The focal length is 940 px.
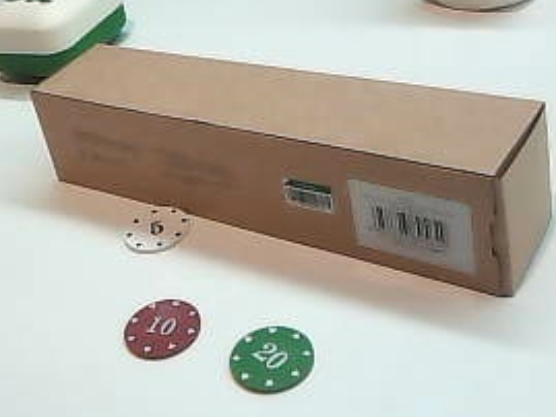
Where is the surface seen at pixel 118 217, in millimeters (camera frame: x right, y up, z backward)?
(-93, -6, -550)

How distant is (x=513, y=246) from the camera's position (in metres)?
0.439

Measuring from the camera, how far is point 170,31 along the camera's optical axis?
0.740 m

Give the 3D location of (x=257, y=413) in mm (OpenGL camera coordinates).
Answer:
(-10, -87, -419)

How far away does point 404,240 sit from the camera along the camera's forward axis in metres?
0.463

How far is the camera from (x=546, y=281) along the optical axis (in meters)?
0.454

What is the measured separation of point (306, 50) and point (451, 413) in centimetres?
33.7

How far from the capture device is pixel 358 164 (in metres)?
0.450

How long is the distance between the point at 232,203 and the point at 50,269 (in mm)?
110

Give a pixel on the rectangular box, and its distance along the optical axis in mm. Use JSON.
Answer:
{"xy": [294, 149], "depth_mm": 467}

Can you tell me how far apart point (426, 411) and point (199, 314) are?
12.2 cm

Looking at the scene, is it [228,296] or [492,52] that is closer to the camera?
[228,296]

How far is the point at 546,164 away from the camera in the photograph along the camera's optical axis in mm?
464

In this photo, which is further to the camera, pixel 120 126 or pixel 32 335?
pixel 120 126

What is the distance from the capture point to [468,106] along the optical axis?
45.9 cm

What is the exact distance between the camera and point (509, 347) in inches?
16.83

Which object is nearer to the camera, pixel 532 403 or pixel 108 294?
pixel 532 403

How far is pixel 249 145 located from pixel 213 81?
0.062 metres
